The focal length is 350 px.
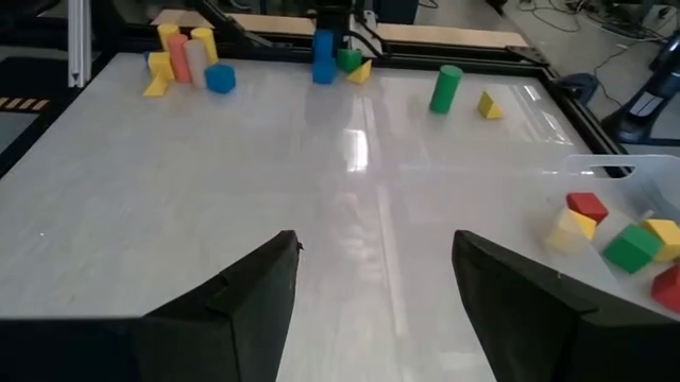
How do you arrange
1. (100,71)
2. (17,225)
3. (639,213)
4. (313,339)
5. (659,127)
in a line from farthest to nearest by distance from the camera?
(659,127)
(100,71)
(639,213)
(17,225)
(313,339)

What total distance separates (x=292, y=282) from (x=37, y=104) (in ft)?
1.83

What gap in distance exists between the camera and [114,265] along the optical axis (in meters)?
0.32

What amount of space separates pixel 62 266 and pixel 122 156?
14.9 centimetres

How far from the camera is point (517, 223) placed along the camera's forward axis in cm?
38.3

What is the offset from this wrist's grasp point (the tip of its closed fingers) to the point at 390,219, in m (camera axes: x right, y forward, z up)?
(0.045, 0.266, -0.012)

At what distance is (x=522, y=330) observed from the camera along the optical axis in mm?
72

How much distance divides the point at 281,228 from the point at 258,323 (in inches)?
11.40

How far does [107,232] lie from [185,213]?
7.3 centimetres

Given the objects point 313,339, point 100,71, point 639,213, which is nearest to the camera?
point 313,339

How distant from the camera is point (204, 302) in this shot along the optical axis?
0.06m

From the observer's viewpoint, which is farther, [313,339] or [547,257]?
[547,257]

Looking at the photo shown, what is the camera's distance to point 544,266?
0.256 ft

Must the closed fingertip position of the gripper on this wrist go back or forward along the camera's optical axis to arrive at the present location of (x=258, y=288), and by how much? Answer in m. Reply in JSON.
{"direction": "back", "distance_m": 0.039}

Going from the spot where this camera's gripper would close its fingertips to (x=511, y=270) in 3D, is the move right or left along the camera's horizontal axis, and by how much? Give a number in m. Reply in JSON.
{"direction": "right", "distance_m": 0.027}

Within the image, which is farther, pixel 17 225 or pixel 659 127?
pixel 659 127

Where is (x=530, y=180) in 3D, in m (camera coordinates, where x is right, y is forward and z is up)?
(0.240, 0.431, 0.013)

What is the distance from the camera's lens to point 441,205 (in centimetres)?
39.4

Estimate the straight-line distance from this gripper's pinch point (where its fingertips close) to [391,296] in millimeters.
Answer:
224

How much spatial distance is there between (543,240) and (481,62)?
0.37m

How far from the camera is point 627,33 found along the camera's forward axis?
296.8 cm

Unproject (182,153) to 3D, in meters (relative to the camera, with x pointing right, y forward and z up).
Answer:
(-0.192, 0.421, 0.046)

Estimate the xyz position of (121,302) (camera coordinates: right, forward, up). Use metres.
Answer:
(-0.186, 0.293, -0.096)

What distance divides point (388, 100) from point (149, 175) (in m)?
0.34

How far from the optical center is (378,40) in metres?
0.60

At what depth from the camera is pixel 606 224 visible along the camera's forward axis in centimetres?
38.3

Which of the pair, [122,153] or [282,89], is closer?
[122,153]
